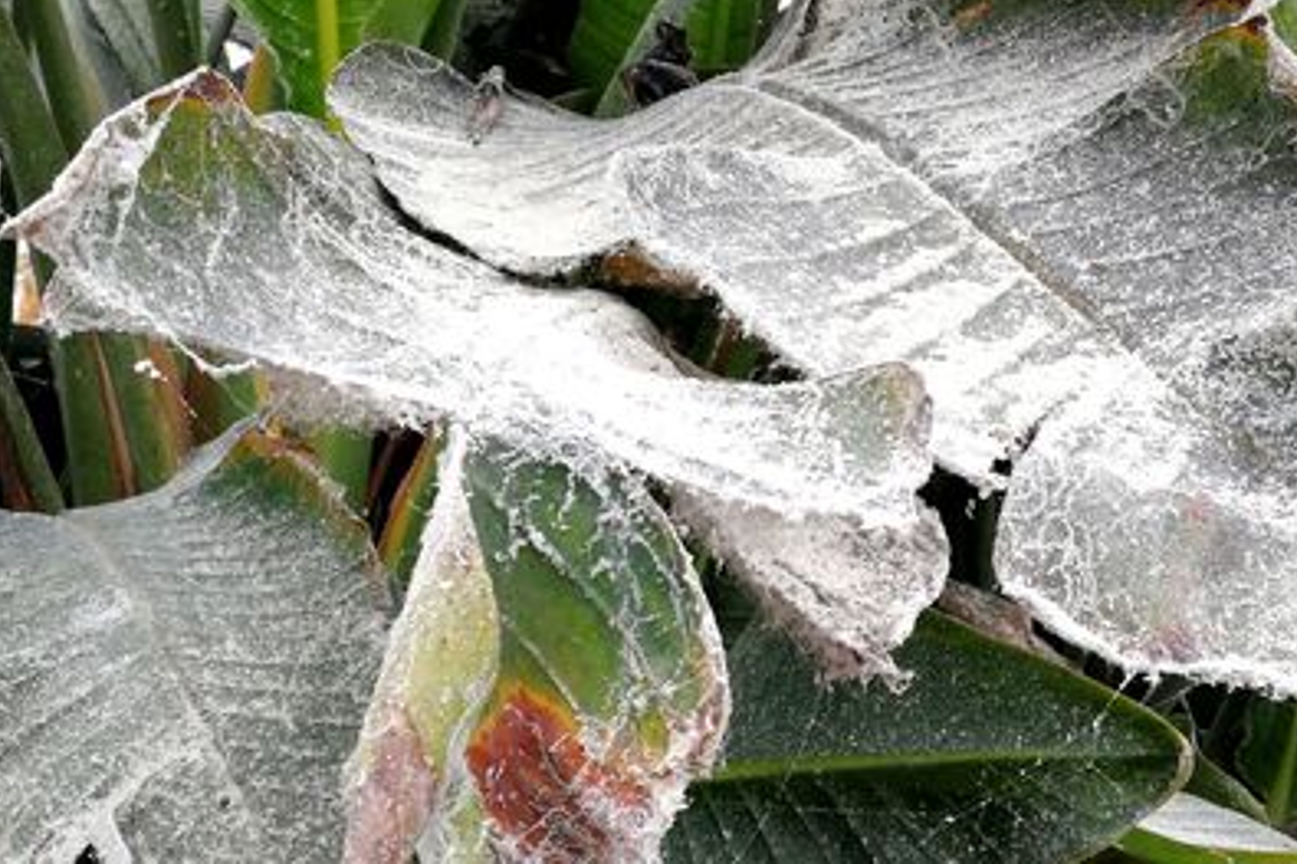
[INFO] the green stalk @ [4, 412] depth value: 203.2 centimetres
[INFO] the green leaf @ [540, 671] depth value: 131.3 centimetres
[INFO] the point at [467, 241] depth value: 153.9 centimetres
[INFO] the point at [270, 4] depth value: 186.1 centimetres
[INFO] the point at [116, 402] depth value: 204.8 centimetres
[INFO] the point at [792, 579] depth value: 132.9 centimetres
